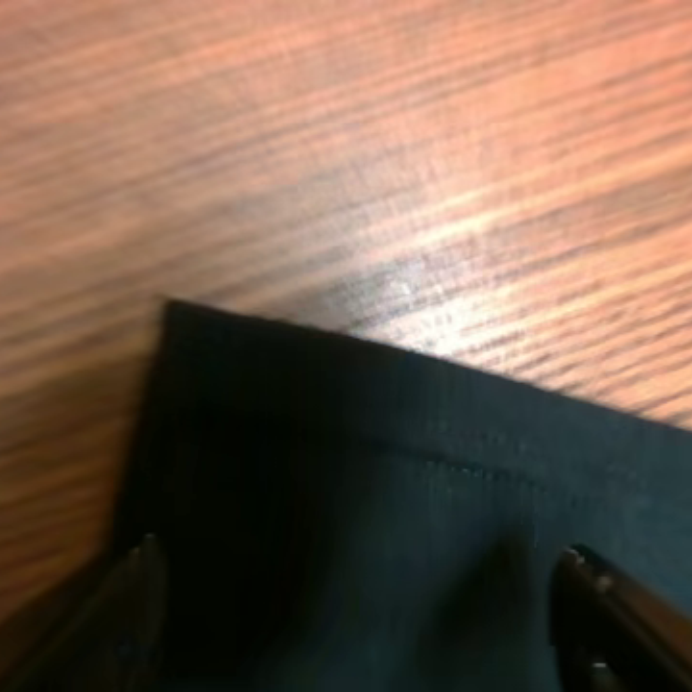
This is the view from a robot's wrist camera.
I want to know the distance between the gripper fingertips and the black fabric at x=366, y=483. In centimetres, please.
Estimated at 1.7 cm.

